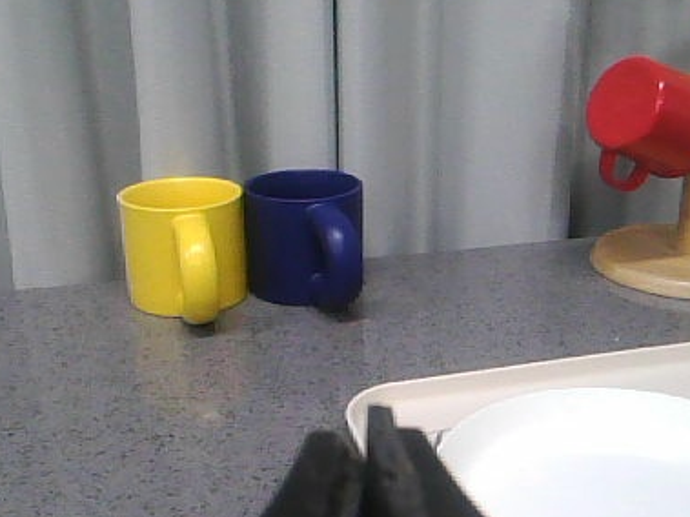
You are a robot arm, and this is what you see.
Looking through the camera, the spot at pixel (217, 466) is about 0.453 m away.
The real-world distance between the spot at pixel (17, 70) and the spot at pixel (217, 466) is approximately 0.346 m.
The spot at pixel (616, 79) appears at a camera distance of 0.621 m.
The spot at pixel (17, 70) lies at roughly 0.641 m from the camera.
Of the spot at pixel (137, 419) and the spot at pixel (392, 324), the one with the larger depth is the spot at pixel (392, 324).
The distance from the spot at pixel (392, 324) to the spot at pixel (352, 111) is 0.182 m.
